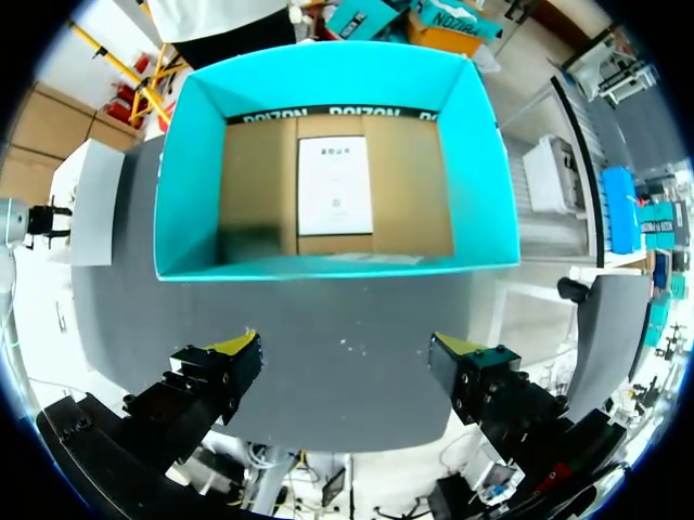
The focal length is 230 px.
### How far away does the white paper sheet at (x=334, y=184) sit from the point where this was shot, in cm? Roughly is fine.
roughly 34 cm

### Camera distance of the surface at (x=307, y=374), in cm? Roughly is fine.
roughly 35 cm

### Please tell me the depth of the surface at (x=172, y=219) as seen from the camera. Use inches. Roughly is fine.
roughly 9 in

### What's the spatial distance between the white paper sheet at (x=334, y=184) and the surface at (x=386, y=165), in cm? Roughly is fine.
roughly 9 cm

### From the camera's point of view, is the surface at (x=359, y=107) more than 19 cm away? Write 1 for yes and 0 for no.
1

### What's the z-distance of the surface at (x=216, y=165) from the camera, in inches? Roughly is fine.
roughly 13 in

